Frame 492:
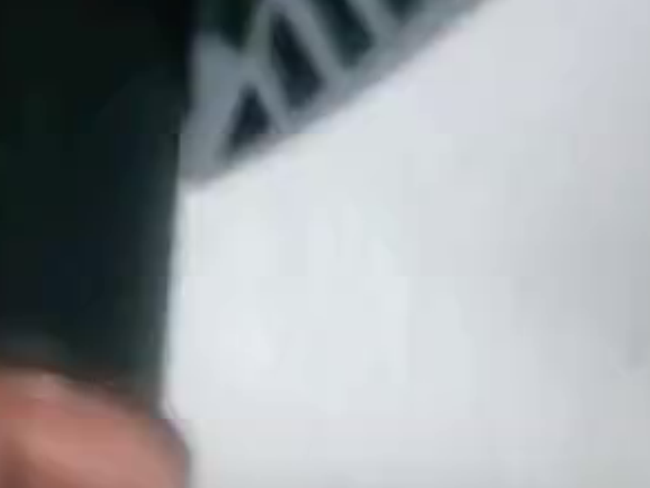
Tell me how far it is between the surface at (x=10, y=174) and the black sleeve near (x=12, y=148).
0.3 centimeters.

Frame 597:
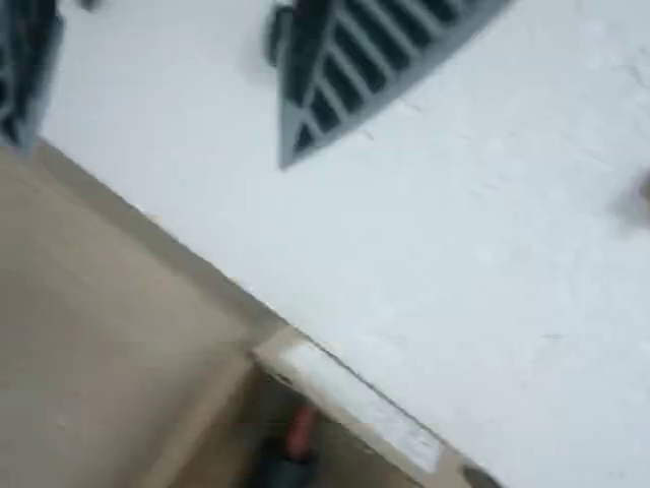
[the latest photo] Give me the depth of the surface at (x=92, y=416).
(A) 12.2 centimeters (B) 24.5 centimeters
(B)

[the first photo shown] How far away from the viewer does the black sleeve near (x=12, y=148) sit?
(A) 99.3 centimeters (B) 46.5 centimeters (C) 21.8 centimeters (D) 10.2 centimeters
(D)

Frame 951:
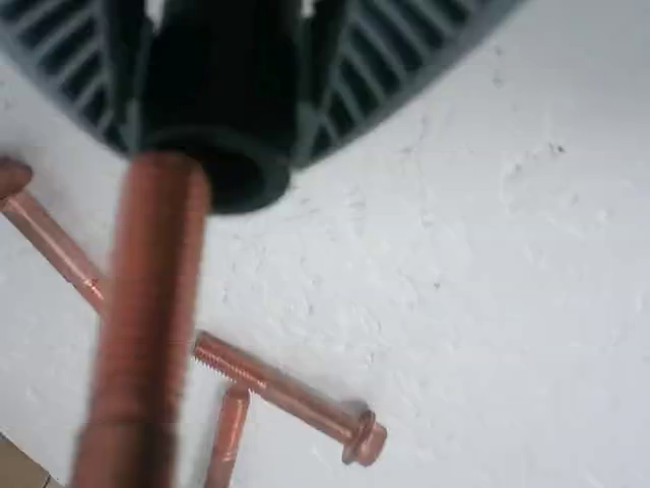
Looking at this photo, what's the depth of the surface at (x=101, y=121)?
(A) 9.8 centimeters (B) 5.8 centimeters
(A)

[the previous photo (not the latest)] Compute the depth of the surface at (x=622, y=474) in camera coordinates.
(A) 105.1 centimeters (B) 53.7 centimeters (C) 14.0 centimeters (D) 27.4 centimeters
(D)

